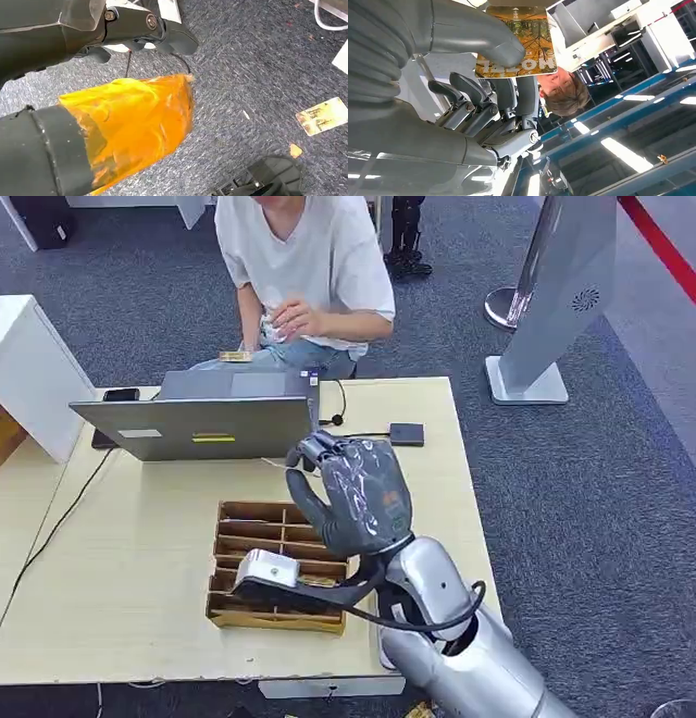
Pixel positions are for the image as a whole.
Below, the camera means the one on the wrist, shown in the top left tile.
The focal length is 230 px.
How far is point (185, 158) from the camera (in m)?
0.617
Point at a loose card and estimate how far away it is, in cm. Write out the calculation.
Pixel: (324, 116)
Edge pixels: (319, 103), (329, 129)
Span in the image = √((329 − 319)² + (129 − 103)²) = 28 px
Real span ≈ 5.4 cm
Depth = focal length × real span / span in the image = 230 × 5.4 / 28 = 44.4 cm
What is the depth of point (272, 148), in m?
0.504
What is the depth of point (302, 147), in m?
0.474
